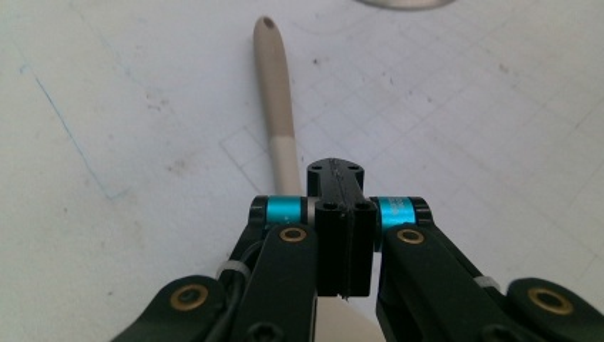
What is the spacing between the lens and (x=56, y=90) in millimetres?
218

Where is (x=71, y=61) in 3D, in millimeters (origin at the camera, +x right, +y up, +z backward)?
(-175, 83, -233)

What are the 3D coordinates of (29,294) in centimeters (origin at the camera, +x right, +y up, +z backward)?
(-13.4, -6.1, -15.1)

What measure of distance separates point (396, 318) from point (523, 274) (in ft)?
0.445

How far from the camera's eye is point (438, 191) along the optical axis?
0.184 meters

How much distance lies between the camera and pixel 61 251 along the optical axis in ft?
0.530

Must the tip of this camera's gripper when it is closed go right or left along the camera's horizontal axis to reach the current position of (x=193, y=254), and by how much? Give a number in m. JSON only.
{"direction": "left", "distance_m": 0.067}

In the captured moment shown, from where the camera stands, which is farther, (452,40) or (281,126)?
(452,40)

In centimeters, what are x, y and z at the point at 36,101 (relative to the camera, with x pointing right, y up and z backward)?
(-18.4, 4.8, -21.3)

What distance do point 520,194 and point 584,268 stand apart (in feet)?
0.154

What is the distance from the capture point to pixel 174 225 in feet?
0.558

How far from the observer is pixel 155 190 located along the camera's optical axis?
0.181 meters

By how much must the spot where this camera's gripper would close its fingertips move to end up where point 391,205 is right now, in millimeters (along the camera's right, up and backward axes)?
(13, -2, 34)

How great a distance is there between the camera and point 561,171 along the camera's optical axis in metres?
0.192

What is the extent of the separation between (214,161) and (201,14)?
15.2 cm

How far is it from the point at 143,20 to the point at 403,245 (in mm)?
287

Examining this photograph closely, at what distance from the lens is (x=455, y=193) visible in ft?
0.602

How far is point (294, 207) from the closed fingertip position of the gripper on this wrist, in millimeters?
35

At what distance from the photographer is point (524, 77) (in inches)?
9.20

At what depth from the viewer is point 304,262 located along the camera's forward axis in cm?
6.0

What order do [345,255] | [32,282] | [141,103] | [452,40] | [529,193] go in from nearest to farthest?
1. [345,255]
2. [32,282]
3. [529,193]
4. [141,103]
5. [452,40]

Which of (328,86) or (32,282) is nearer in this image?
(32,282)

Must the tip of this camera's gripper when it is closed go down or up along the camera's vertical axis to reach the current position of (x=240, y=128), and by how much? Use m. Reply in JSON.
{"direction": "up", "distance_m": 0.035}

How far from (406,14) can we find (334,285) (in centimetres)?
26.8

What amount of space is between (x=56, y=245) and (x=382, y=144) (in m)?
0.195

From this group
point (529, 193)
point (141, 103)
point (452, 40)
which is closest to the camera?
point (529, 193)
